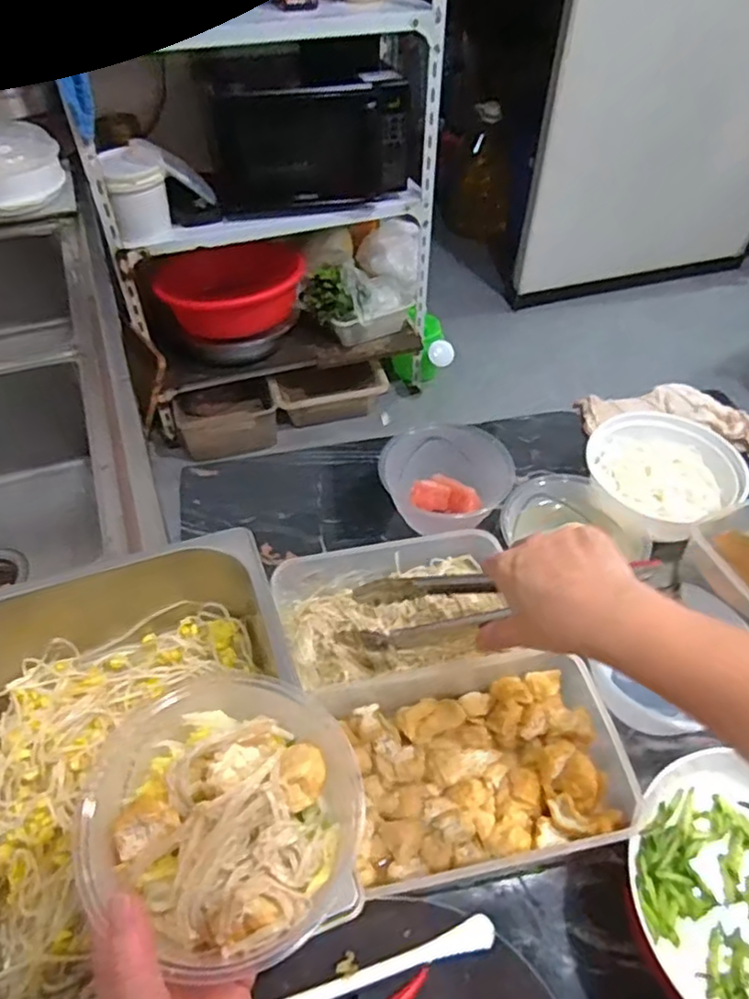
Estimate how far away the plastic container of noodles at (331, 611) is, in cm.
61.0
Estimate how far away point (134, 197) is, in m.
1.450
